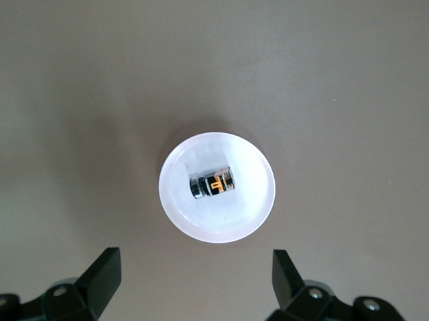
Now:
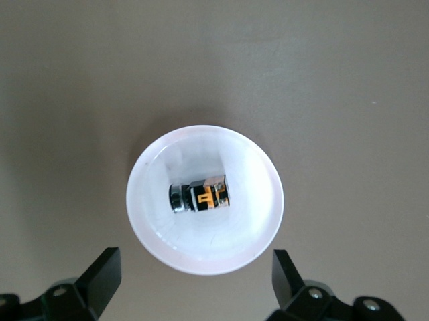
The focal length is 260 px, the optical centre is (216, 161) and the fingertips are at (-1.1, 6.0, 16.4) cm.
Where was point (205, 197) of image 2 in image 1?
[216, 184]
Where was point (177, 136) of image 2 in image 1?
[191, 142]
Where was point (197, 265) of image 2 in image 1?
[216, 237]
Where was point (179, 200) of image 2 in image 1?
[198, 189]
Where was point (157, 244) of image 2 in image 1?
[185, 224]
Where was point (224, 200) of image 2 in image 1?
[230, 185]
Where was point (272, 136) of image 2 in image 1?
[262, 134]
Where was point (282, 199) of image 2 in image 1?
[274, 181]
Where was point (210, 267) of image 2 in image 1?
[226, 237]
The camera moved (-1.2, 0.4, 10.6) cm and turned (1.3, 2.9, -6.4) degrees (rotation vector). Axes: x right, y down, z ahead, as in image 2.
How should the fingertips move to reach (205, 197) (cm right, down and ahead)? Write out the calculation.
Match in image 1: (216, 184)
Lens distortion: small
Corrected for the turn = (216, 184) rotated by (-1.3, -2.9, 6.4) degrees = (200, 189)
Parallax in y = 189 - 197 = -8 px, too small to triangulate
Depth by eye ~ 28.5 cm
Right of the camera = (x - centre x) * depth / focal length = (205 - 216) * 28.5 / 260 = -1.2 cm
Down from the camera = (y - centre y) * depth / focal length = (197 - 161) * 28.5 / 260 = 3.9 cm
Offset = (right, down, depth) - fingertips = (-1.2, 3.9, 28.5) - (-1.1, 6.0, 16.4) = (-0.1, -2.1, 12.1) cm
Between the fingers? no
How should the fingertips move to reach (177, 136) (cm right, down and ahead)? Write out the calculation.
Match in image 1: (191, 142)
Lens distortion: small
Corrected for the turn = (191, 142) rotated by (-1.3, -2.9, 6.4) degrees = (180, 144)
Parallax in y = 144 - 136 = 8 px, too small to triangulate
Depth by eye ~ 29.9 cm
Right of the camera = (x - centre x) * depth / focal length = (177 - 216) * 29.9 / 260 = -4.5 cm
Down from the camera = (y - centre y) * depth / focal length = (136 - 161) * 29.9 / 260 = -2.9 cm
Offset = (right, down, depth) - fingertips = (-4.5, -2.9, 29.9) - (-1.1, 6.0, 16.4) = (-3.4, -8.9, 13.5) cm
Between the fingers? no
